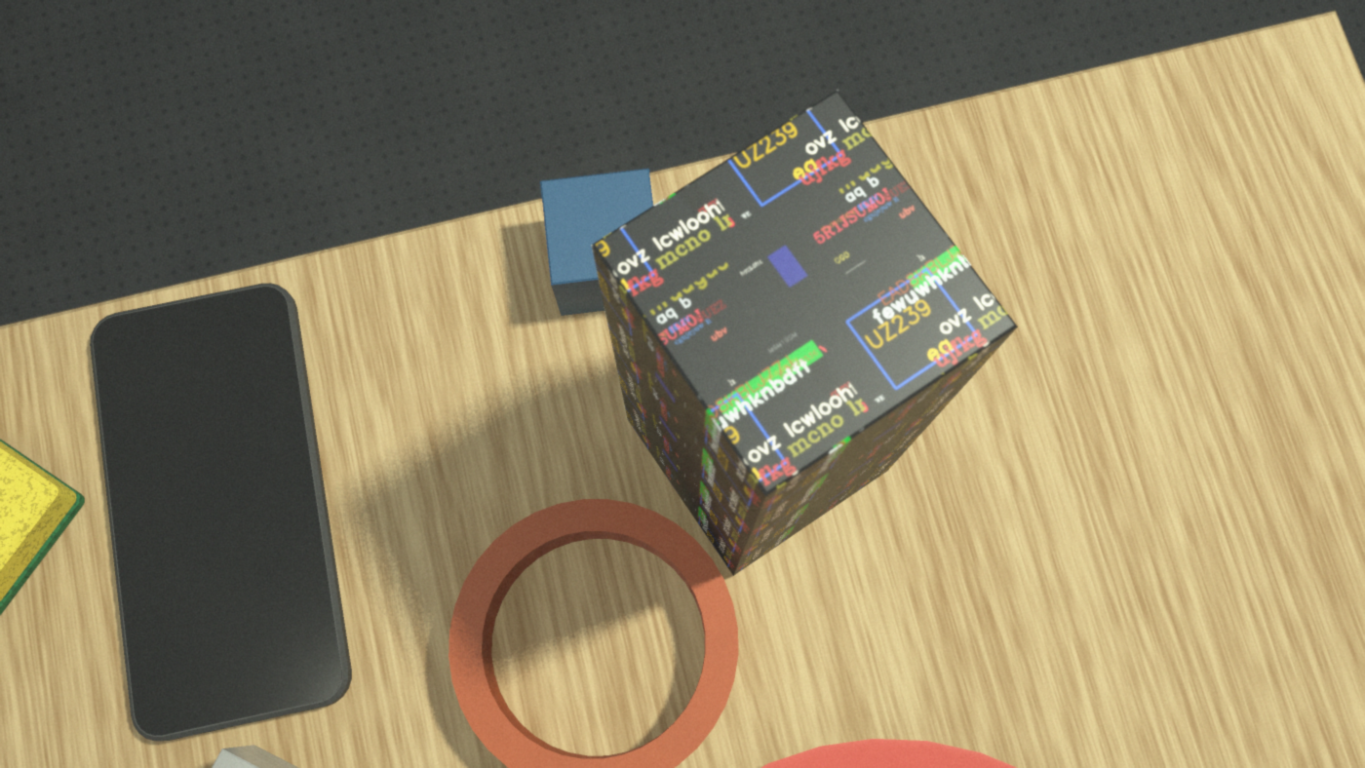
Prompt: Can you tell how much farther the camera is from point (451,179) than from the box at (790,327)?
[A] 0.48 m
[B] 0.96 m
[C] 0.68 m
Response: [B]

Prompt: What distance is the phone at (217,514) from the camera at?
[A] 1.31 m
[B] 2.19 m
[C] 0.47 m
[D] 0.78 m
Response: [C]

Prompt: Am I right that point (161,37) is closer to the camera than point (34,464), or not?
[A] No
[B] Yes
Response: [A]

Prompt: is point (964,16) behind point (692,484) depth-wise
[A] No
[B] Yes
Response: [B]

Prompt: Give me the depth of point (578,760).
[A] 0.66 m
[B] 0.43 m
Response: [B]

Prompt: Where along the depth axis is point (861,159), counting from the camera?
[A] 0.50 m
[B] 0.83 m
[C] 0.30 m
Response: [C]

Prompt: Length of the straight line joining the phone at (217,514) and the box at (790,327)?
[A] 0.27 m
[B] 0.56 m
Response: [A]

